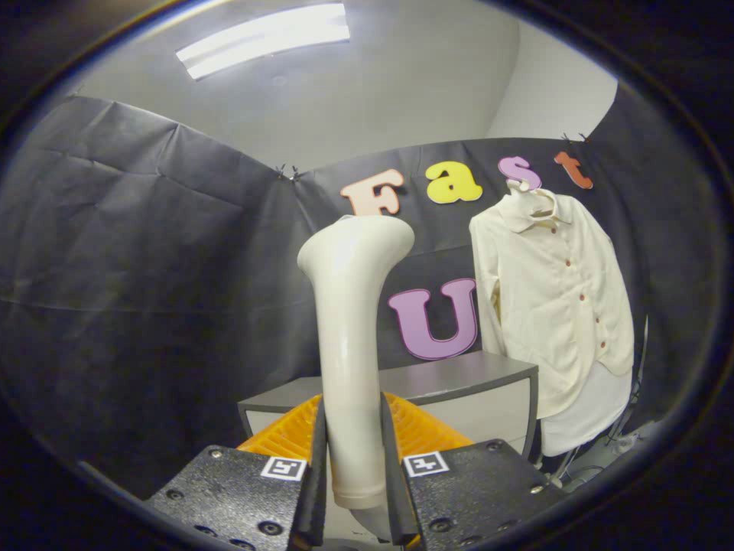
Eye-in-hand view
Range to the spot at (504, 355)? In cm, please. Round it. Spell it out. Forty-seven centimetres.
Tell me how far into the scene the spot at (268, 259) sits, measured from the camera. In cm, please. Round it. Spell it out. Seventy-six centimetres.
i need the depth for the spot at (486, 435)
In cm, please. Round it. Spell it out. Twenty-eight centimetres.
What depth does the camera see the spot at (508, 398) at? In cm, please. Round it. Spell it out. Thirty centimetres.
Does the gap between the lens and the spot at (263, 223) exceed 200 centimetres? No.
